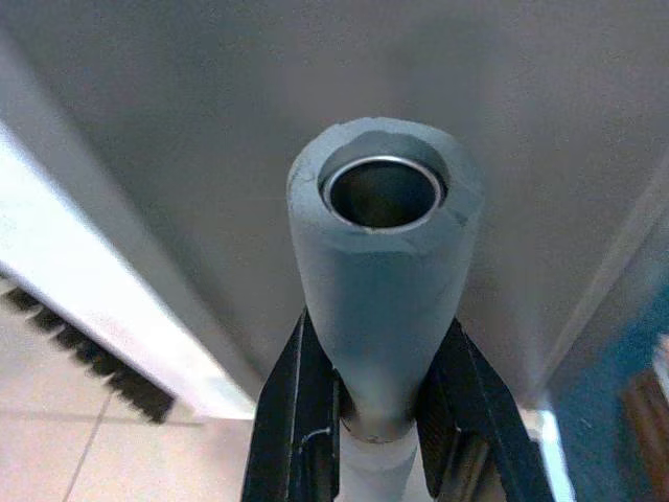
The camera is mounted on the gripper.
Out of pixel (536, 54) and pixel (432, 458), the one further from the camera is pixel (536, 54).
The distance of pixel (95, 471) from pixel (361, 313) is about 949mm.
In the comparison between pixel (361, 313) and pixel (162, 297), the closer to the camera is pixel (361, 313).
